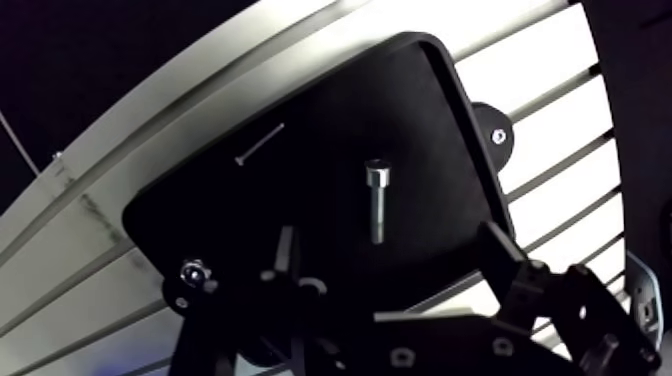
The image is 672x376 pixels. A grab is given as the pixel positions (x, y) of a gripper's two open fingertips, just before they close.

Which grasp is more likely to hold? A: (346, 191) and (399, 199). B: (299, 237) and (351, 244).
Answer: A

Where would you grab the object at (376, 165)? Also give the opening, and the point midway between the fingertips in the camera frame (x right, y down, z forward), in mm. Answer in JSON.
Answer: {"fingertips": [[348, 205], [398, 196]], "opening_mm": 29, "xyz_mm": [29, 5, 213]}

